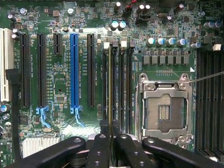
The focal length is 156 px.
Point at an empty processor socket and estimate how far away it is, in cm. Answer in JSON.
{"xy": [164, 110], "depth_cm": 20.3}
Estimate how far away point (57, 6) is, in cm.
19.5
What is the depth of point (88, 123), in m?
0.201
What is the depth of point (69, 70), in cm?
19.8
